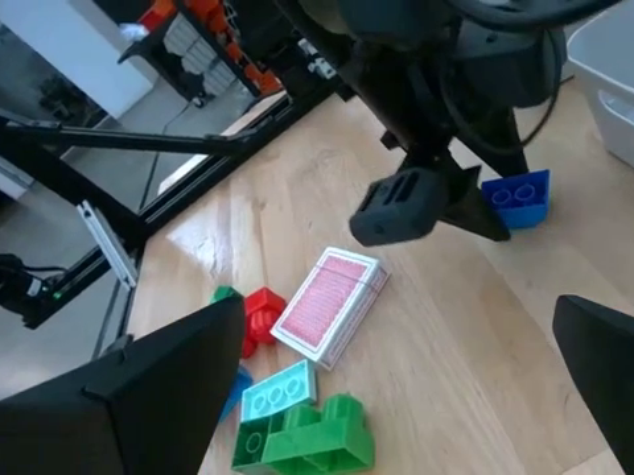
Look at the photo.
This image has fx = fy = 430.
Checking: how far is the spot at (606, 44) from my camera right now? (in cm)

25.1

How far away does the spot at (511, 354) sit from the point where this was shot? (in cm)

23.8

For the log: distance between the spot at (511, 354) and the spot at (532, 454)? (in cm)

5.5

Compute the depth of the spot at (505, 67) in camera coordinates. (in cm)

19.0

